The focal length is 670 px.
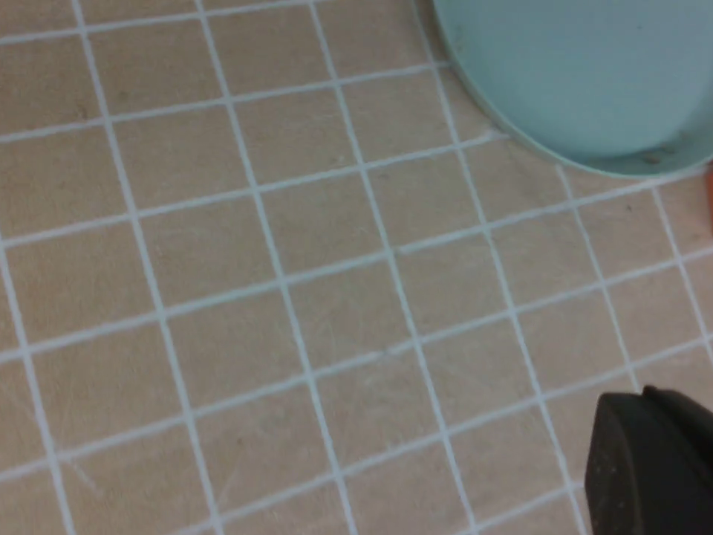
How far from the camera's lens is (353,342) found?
0.876 ft

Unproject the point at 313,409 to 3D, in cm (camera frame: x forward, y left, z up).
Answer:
(25.6, 1.7, -5.4)

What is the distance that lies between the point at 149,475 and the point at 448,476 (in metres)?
0.114

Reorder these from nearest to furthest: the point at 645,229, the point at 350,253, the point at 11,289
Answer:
1. the point at 11,289
2. the point at 350,253
3. the point at 645,229

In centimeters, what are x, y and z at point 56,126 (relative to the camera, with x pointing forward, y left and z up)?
(25.8, 11.3, 5.3)

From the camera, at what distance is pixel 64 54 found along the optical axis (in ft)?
0.888

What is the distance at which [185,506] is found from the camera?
23.6 centimetres

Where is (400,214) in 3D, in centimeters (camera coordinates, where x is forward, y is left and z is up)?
(28.8, -1.9, 2.3)

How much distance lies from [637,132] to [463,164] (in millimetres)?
97

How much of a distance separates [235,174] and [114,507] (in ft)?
0.430

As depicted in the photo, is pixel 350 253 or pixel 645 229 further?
pixel 645 229

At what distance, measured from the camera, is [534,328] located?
11.55 inches

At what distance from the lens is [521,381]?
0.286m

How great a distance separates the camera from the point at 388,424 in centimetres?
26.4

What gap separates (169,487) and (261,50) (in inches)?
7.17

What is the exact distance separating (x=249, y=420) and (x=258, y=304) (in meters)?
0.044

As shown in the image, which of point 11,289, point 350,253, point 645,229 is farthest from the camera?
point 645,229

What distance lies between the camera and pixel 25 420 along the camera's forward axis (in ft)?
0.752

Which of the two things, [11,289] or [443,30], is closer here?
[11,289]

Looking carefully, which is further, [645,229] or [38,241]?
[645,229]

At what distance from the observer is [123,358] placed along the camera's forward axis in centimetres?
24.2

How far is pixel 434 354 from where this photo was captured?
0.276 meters

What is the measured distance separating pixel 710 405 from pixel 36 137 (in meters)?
0.312
